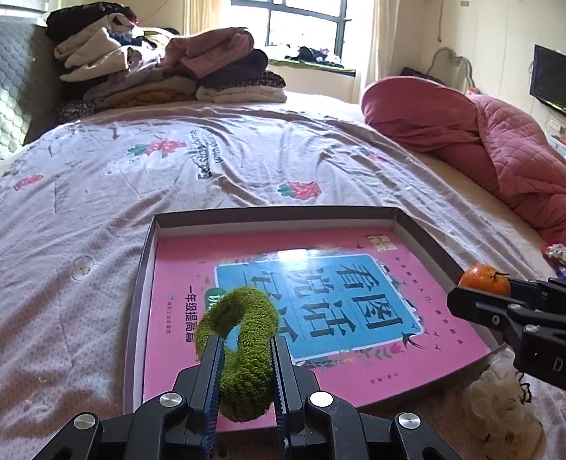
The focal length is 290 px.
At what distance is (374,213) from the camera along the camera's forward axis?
352 mm

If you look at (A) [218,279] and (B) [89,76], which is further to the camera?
(B) [89,76]

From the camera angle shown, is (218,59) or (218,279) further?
(218,59)

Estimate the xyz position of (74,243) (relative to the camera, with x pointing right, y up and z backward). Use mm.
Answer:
(-224, -7, -252)

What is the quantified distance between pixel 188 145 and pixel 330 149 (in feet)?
0.959

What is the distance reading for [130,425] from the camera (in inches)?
1.98

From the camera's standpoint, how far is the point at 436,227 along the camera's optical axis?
1.286 feet

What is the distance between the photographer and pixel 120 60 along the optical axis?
0.855 metres

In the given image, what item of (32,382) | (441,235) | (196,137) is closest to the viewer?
(32,382)

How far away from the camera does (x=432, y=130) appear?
0.746 m

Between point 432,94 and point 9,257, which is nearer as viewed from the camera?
point 9,257

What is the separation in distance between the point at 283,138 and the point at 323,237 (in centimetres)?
35.8

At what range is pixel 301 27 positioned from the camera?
285.7 centimetres

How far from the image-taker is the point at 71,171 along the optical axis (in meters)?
0.401

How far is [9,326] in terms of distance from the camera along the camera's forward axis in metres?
0.147

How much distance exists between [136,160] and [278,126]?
0.371m

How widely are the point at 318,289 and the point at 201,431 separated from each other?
20.0 centimetres

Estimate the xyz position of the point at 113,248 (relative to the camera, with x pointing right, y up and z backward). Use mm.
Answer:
(-173, -15, -257)

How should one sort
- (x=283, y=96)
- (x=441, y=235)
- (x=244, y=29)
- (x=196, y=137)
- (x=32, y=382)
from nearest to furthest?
1. (x=32, y=382)
2. (x=441, y=235)
3. (x=196, y=137)
4. (x=244, y=29)
5. (x=283, y=96)

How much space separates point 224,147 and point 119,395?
477 mm

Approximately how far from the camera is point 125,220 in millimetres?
301

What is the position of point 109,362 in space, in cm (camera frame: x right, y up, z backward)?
(-12.0, -9.0, -15.7)

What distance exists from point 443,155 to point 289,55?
7.927 ft
